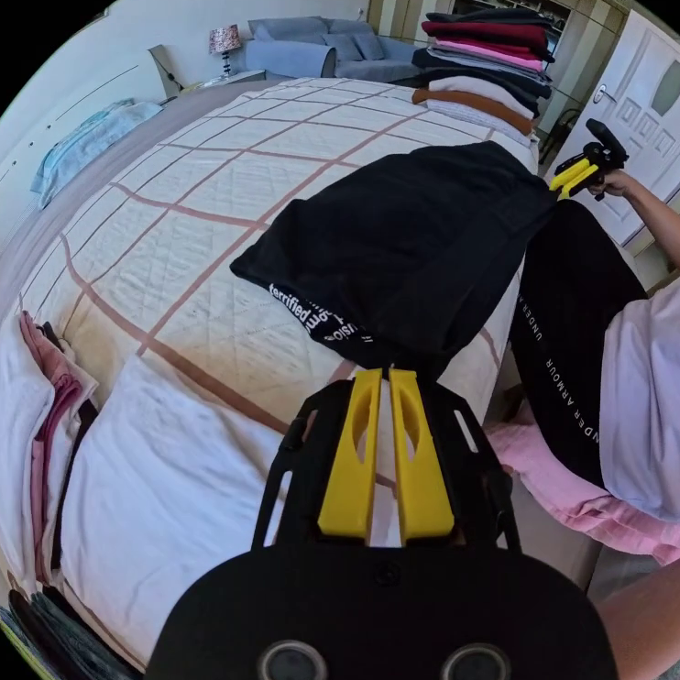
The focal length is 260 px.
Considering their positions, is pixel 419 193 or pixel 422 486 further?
pixel 419 193

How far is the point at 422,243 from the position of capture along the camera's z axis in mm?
281

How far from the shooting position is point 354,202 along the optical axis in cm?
29.1

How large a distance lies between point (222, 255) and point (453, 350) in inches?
10.98

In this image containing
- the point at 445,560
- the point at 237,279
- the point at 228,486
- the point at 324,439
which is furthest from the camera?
the point at 237,279

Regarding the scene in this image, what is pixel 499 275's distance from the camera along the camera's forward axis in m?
0.275

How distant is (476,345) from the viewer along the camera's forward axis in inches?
9.69

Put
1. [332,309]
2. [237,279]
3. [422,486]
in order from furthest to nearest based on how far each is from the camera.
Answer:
[237,279] > [332,309] > [422,486]

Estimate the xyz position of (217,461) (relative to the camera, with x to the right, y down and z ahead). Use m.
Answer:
(-0.074, 0.068, 0.133)

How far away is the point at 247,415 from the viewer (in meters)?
0.201

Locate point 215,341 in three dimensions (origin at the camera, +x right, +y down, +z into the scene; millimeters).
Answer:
(-119, -1, 235)

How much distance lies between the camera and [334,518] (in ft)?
0.190

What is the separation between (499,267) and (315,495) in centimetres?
32.7

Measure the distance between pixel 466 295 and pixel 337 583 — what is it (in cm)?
27.1

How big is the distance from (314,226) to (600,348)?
1.471ft

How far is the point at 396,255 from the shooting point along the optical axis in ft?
0.895

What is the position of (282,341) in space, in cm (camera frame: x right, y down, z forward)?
(-5.2, 0.1, 23.2)

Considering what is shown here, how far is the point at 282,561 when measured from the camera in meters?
0.043

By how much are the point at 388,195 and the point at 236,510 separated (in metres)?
0.357

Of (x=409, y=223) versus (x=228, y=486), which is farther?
(x=409, y=223)

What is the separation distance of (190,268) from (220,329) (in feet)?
0.361

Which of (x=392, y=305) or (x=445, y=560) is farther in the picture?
(x=392, y=305)

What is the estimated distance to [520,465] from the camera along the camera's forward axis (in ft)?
1.313
